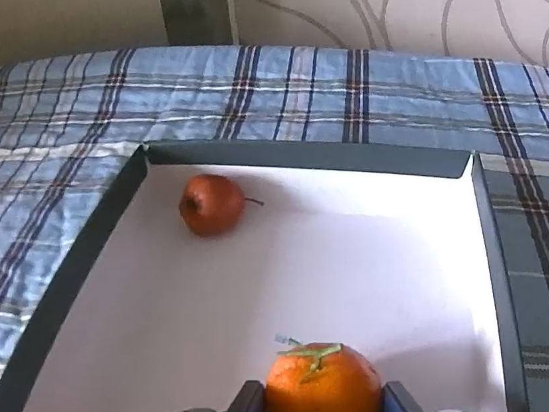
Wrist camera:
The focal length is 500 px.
Operator: The tray seen at x=99, y=236 would vanish from the frame earliest under a pan in which direction, right or left?
1) right
2) left
Robot: 1
Operator: In the camera image, which one lacks the other on its right side: the red apple seen at x=210, y=204 or the stemmed tangerine seen at x=324, y=399?
1) the red apple
2) the stemmed tangerine
Robot: 2
Operator: If the photo were rotated 180 degrees, would the red apple seen at x=210, y=204 be to the left or right of the stemmed tangerine seen at x=324, y=399?
1) left
2) right
Robot: 2
Operator: Suppose a robot drags the tray seen at x=99, y=236 a little to the right. Relative to the image, is that toward the centre or away from the centre?
1) toward the centre
2) away from the centre
Robot: 1
Operator: First claim: the red apple seen at x=210, y=204 is closer to the camera than the stemmed tangerine seen at x=324, y=399. Second claim: the stemmed tangerine seen at x=324, y=399 is closer to the camera than the red apple seen at x=210, y=204. Which should be accepted, the first claim or the second claim?
1) the first claim
2) the second claim
Robot: 2
